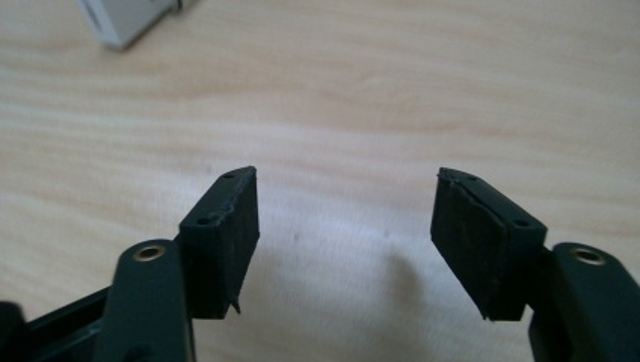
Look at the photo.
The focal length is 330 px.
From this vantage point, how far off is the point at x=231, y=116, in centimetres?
14.9 cm.
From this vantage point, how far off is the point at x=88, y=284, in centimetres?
10.7 cm.
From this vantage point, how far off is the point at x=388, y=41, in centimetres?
18.5 cm.
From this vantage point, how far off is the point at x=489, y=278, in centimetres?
7.3 cm.
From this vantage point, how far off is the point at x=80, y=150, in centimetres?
13.5 cm.
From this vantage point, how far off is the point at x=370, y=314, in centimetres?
10.7 cm.
